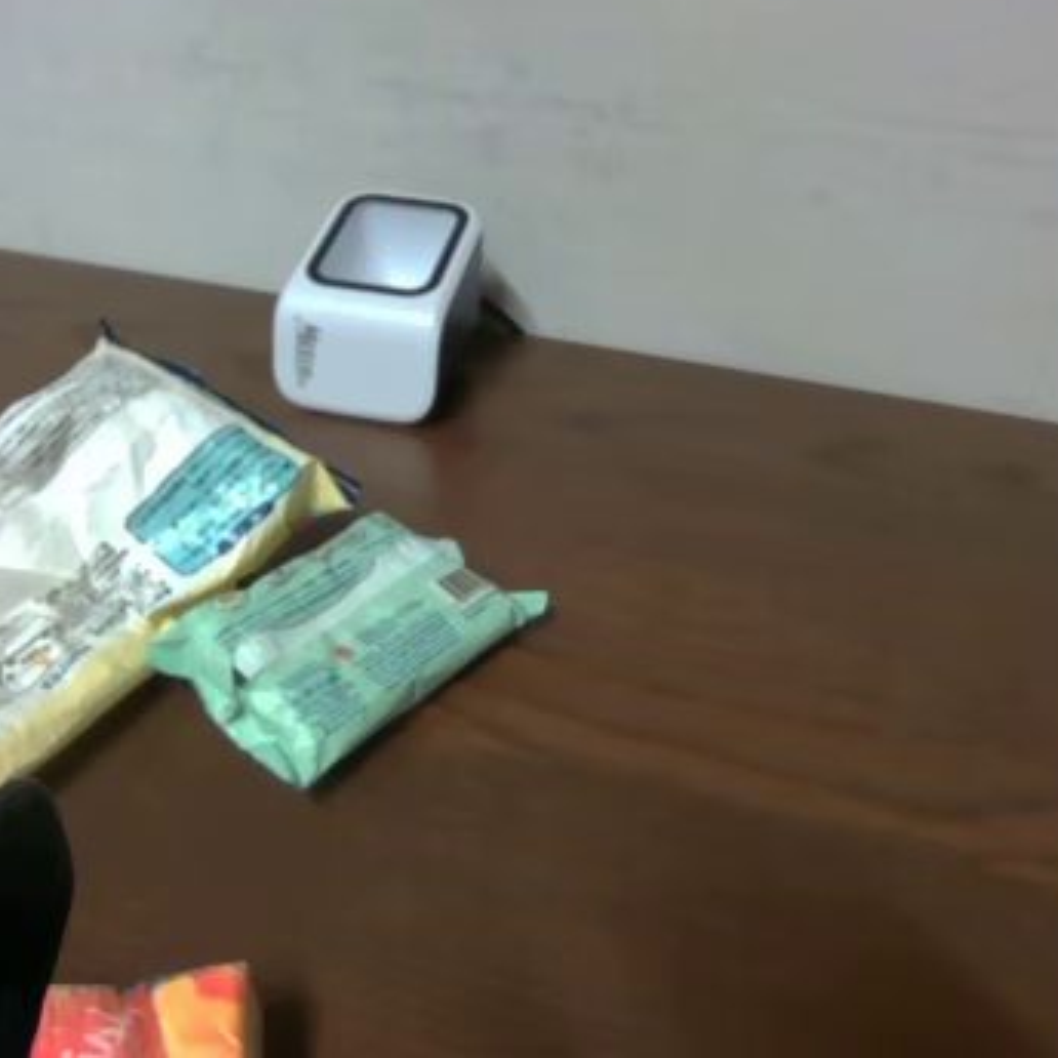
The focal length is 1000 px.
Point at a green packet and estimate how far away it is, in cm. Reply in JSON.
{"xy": [312, 653], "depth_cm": 31.8}
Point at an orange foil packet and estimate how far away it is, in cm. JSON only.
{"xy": [189, 1010], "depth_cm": 21.2}
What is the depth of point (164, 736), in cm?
32.0
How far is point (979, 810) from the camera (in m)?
0.32
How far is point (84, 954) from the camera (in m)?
0.25
